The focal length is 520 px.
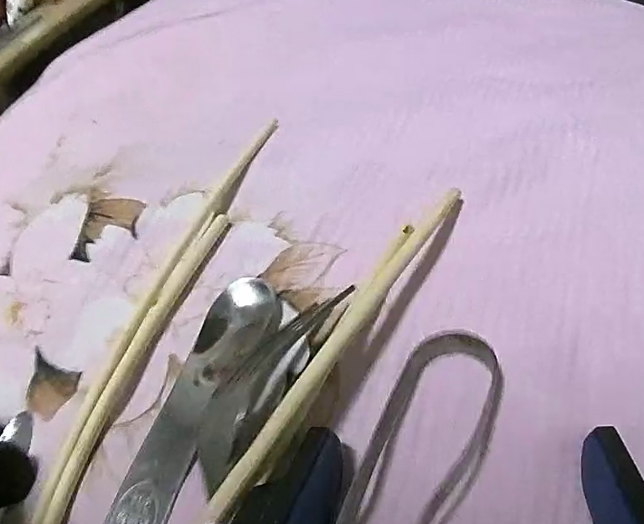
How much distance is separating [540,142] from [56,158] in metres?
0.242

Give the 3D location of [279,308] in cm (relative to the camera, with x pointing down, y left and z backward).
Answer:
(1.4, 1.3, -15.4)

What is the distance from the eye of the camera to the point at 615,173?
0.165 meters

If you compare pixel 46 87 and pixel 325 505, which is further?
pixel 46 87

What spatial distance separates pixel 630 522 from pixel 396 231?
11.5 cm

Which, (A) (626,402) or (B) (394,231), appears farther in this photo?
(B) (394,231)

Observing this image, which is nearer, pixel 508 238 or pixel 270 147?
pixel 508 238

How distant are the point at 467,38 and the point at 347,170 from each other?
0.121 m

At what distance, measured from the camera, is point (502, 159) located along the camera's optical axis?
7.05 inches

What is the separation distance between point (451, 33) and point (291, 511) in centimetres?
24.9

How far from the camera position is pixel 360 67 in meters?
0.241

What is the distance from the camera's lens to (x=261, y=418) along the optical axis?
5.07 inches

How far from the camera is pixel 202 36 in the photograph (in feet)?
0.989

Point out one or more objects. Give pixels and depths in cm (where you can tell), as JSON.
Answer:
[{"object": "clear loop band", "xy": [453, 412]}, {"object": "chopsticks", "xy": [319, 378], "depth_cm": 13.0}]

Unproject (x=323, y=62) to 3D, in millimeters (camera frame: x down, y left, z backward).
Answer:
(-102, 3, -252)

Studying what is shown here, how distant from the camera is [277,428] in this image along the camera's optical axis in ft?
0.402

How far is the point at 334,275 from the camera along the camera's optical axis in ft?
0.519

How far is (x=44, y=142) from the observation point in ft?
0.888
